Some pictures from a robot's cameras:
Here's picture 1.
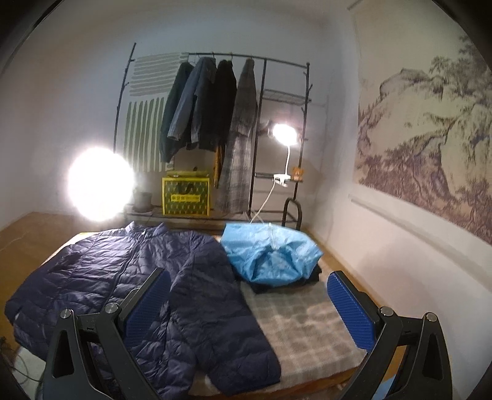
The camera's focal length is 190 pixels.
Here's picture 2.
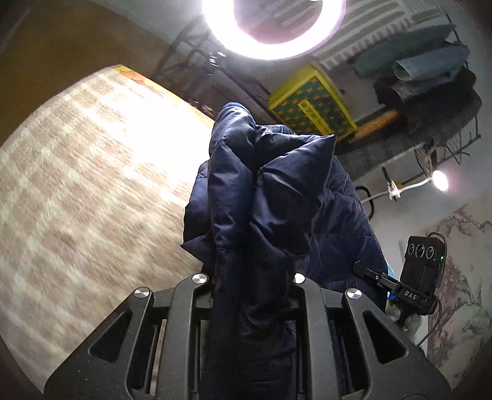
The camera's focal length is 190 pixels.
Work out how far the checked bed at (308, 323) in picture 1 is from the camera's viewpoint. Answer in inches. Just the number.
16.1
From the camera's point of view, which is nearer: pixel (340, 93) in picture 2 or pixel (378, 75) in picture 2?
pixel (378, 75) in picture 2
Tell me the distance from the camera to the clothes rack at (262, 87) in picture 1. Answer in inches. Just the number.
44.3
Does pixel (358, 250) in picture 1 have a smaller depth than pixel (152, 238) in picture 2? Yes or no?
No
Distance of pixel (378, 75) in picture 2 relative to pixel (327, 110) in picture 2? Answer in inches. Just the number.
11.3
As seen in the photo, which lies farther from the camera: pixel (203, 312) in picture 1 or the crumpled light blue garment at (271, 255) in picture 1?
crumpled light blue garment at (271, 255) in picture 1
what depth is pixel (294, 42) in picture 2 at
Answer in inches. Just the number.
11.4
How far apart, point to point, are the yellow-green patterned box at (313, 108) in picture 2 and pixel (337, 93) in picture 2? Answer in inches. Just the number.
7.0
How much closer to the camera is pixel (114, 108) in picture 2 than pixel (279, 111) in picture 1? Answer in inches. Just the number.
43.8
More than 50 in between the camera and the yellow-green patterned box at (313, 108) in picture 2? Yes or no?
No
